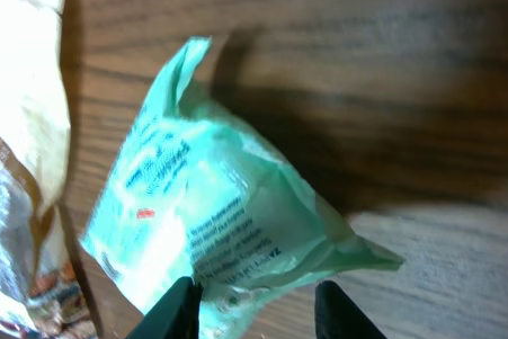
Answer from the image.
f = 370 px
<question>How far is the teal tissue packet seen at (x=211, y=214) displaced sideways from the gripper fingers (m)?</question>
<answer>left 0.013 meters</answer>
